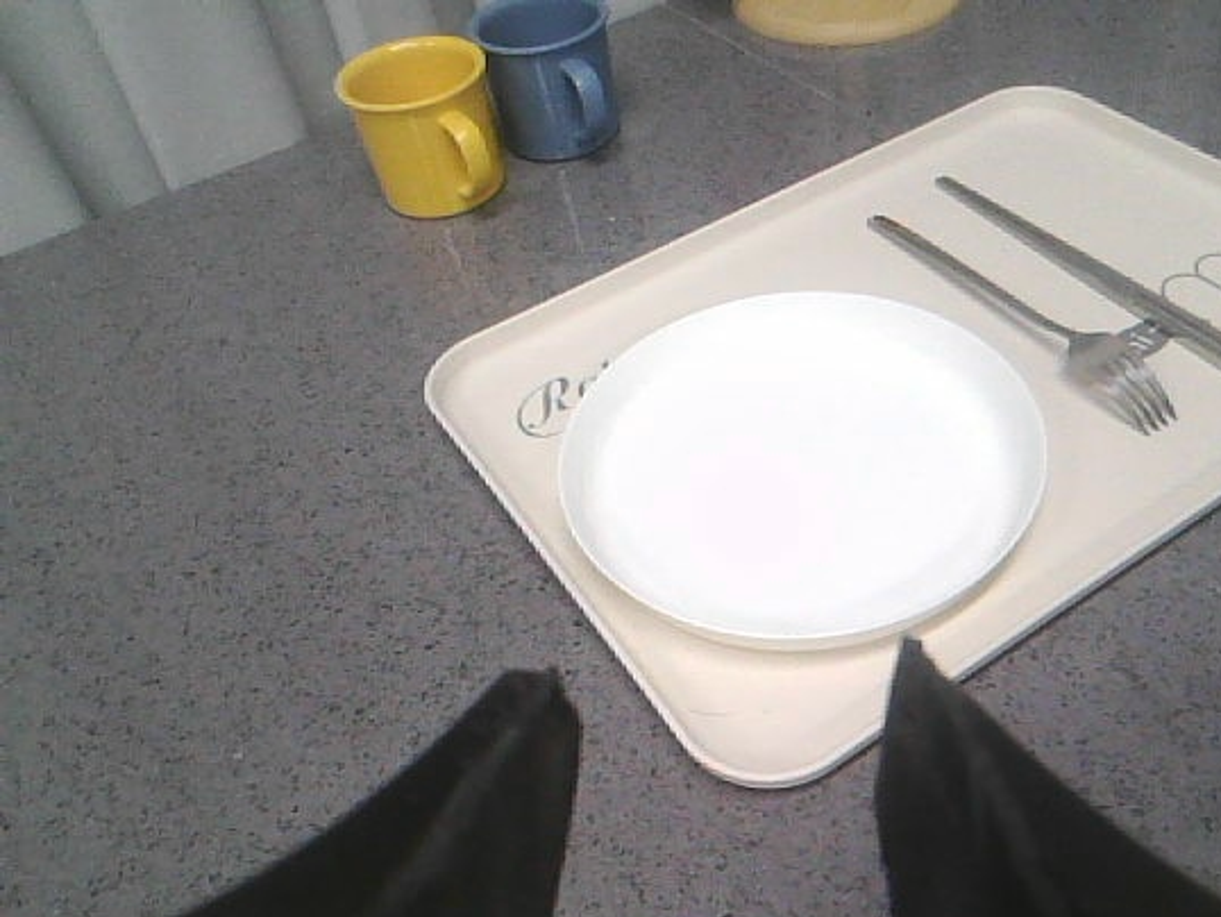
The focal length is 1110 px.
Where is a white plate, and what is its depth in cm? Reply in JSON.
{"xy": [800, 470], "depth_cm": 43.2}
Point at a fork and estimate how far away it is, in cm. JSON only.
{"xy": [1106, 364], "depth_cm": 45.9}
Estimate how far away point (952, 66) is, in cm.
65.1
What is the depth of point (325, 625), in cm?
41.2
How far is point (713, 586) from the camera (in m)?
0.397
